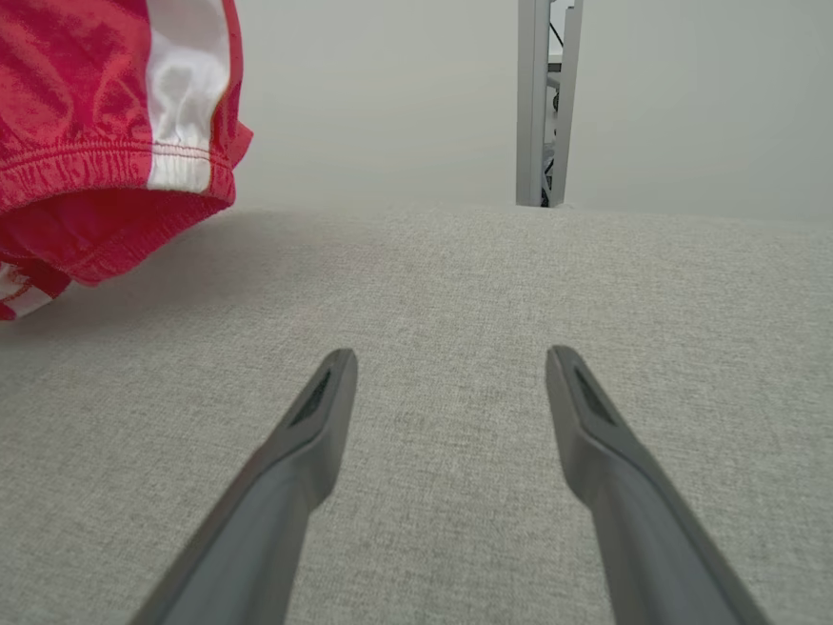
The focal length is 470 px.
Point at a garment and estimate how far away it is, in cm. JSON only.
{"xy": [27, 110], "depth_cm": 17.0}
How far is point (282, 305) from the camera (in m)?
0.246
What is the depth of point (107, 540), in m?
0.149
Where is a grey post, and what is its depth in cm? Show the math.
Location: (536, 73)
Opposite edges: (517, 72), (576, 73)
Apparent size = √((576 − 517)² + (73 − 72)²) = 59 px
Physical size ≈ 6.9 cm
Distance from the camera = focal length × physical size / apparent size = 470 × 6.9 / 59 = 55.0 cm
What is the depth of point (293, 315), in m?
0.239
